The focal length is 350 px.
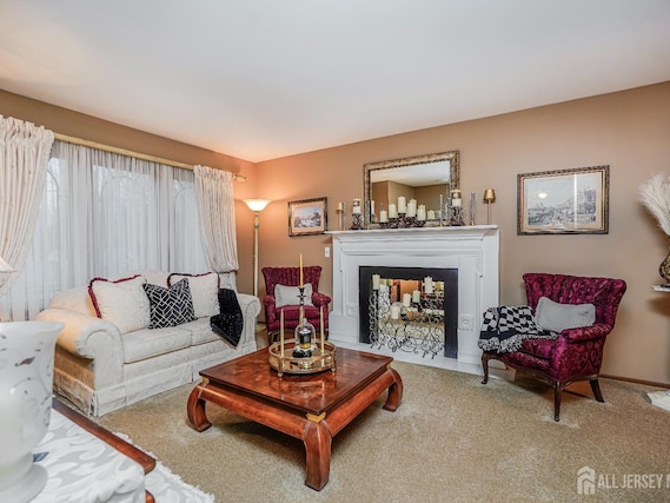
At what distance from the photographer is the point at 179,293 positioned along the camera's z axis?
10.9 feet

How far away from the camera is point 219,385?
7.09 ft

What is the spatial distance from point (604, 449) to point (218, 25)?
3412mm

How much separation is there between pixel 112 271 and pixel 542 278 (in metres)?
4.18

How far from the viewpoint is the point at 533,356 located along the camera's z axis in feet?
8.61

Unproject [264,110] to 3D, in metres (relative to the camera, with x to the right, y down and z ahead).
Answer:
(-0.69, -1.38, 3.37)

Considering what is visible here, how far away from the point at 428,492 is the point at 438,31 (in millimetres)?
2625

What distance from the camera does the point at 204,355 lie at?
10.4 feet

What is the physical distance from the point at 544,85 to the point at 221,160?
3.81 m

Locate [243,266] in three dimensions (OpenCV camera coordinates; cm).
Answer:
(-138, 23, 518)

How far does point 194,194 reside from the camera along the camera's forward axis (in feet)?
14.4

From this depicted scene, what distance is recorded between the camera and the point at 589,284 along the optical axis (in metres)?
2.90

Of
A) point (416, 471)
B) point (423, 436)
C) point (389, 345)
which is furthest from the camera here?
point (389, 345)

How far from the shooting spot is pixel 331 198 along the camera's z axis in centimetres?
466

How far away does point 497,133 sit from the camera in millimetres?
3611

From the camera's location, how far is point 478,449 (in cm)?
206

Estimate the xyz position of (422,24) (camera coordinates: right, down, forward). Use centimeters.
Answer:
(53, -139, 215)

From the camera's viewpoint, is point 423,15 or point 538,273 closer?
point 423,15

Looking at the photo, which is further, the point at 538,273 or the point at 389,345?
the point at 389,345

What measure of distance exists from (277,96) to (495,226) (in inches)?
93.0

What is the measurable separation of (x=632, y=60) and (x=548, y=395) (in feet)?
8.50

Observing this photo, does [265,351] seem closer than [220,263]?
Yes

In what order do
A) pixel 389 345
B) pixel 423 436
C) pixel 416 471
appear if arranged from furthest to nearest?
pixel 389 345, pixel 423 436, pixel 416 471
